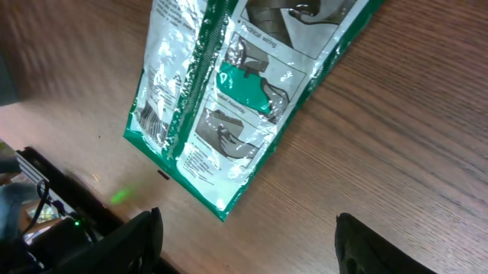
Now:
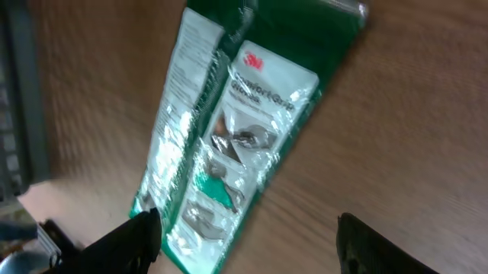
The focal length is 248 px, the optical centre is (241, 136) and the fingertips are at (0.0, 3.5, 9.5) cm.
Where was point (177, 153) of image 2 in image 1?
[189, 43]
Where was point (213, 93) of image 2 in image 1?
out of view
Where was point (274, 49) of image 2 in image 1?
out of view
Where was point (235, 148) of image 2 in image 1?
[288, 24]
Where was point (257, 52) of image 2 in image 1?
out of view
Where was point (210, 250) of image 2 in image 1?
[233, 171]
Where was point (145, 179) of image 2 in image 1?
[142, 86]
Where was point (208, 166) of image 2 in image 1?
[241, 55]
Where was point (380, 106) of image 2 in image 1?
out of view
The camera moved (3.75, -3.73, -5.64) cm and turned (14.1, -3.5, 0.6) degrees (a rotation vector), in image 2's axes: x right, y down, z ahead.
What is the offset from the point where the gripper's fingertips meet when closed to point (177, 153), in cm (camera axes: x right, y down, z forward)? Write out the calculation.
Match in image 1: (189, 43)
Lens distortion: small
Corrected for the turn = (189, 43) rotated by (-14.1, 3.5, -0.6) degrees = (207, 109)
Parallax in y = 109 - 153 = -44 px
Pixels from centre = 109 - 136 = -27 px
Depth = (focal length * move down - pixels from centre * move ahead) / parallax = (248 * (-3.73) - (-27) * (-5.64)) / (-44) = (-925.04 - 152.28) / (-44) = -1077.32 / (-44) = 24.5 cm
Right of the camera = (x - centre x) * depth / focal length = (177 - 241) * 24.5 / 248 = -6.3 cm
Down from the camera = (y - centre y) * depth / focal length = (153 - 136) * 24.5 / 248 = 1.7 cm
Offset = (right, down, depth) - fingertips = (-6.3, 1.7, 24.5) - (0.0, 3.5, 9.5) = (-6.3, -1.8, 15.0) cm
Would closing now pinch that exact spot? no
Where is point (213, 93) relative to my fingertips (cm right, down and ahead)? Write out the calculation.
Match in image 1: out of view, so can't triangulate
Depth ≈ 20.8 cm
Right of the camera = (x - centre x) * depth / focal length = (213 - 241) * 20.8 / 248 = -2.3 cm
Down from the camera = (y - centre y) * depth / focal length = (93 - 136) * 20.8 / 248 = -3.6 cm
Offset = (right, down, depth) - fingertips = (-2.3, -3.6, 20.8) - (0.0, 3.5, 9.5) = (-2.3, -7.1, 11.3) cm
Would closing now pinch that exact spot? no
